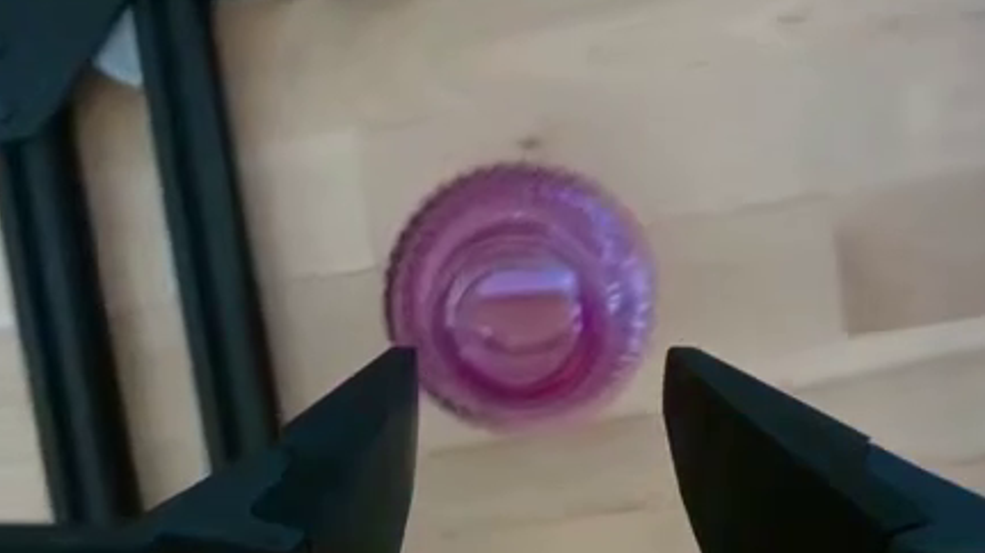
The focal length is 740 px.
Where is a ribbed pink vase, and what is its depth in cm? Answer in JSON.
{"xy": [522, 261], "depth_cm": 13.5}
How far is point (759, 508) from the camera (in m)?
0.078
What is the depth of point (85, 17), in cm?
22.2
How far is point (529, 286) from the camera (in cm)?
13.3
